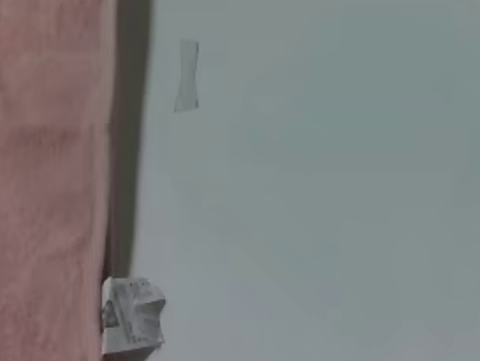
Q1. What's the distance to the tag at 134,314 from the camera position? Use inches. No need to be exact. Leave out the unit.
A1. 16

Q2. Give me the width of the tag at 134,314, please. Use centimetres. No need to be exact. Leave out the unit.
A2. 2

